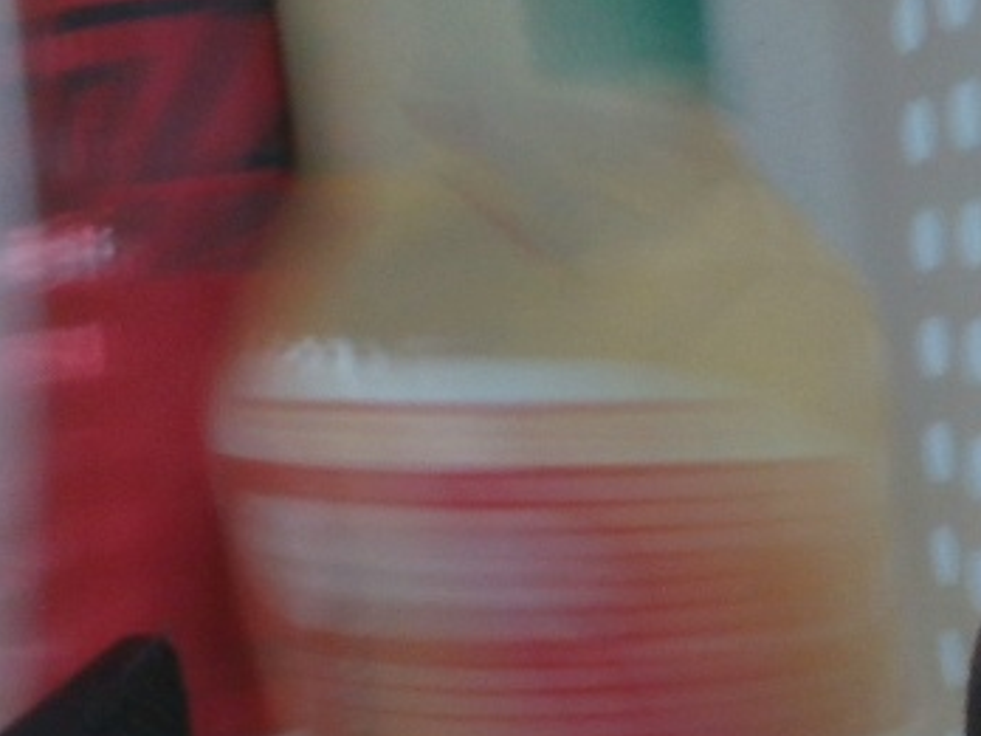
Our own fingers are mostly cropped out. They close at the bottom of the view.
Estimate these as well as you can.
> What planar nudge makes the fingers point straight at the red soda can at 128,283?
5.5 centimeters left, then 2.5 centimeters up
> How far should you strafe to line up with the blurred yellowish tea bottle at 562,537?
0.1 centimeters left
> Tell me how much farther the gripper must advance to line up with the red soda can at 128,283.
5.4 centimeters
